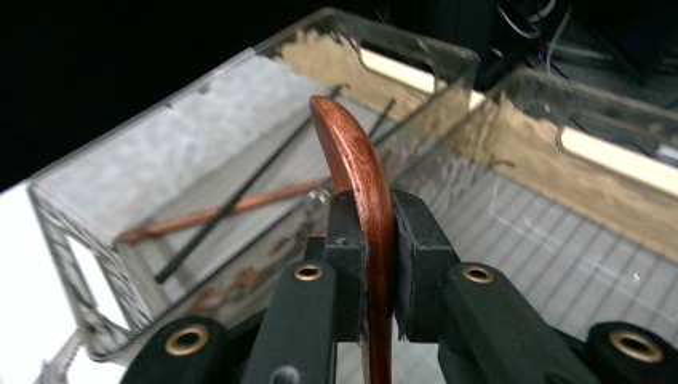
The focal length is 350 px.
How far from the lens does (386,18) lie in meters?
1.278

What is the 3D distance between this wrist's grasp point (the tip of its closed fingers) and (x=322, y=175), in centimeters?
17.0

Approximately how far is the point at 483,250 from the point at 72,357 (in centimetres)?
27.0

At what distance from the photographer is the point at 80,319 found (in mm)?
150

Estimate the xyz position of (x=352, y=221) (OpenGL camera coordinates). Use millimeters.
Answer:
(3, -7, -84)

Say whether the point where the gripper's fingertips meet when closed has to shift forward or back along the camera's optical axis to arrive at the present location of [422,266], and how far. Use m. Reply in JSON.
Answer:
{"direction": "back", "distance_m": 0.041}

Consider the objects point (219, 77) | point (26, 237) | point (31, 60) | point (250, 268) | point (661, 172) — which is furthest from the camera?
point (31, 60)

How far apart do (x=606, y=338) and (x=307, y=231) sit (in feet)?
0.453

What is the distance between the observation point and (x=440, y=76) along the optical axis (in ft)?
0.837

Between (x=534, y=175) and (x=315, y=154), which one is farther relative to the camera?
(x=315, y=154)

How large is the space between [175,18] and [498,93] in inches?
26.90

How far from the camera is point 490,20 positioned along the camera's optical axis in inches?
43.04

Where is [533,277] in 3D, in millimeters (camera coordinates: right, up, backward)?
(113, -50, -201)

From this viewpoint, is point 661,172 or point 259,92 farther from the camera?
point 259,92

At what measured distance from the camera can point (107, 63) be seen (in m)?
0.609

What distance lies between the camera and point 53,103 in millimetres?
574

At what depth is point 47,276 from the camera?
0.267m

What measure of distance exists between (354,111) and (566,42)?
4.661ft

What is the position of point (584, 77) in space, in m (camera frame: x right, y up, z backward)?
(0.884, 0.413, -1.241)

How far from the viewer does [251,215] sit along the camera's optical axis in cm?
26.7

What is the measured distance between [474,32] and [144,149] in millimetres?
1193

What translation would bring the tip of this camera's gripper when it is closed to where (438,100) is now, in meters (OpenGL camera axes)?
(0.051, 0.061, -0.094)

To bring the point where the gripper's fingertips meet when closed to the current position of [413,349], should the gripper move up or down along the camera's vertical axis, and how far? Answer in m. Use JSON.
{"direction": "down", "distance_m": 0.079}

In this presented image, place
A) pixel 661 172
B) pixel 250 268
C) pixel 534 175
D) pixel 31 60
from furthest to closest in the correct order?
pixel 31 60 > pixel 534 175 > pixel 661 172 > pixel 250 268

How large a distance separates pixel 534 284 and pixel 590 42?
1.513 metres

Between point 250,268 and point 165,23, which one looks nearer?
point 250,268

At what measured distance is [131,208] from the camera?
10.79 inches
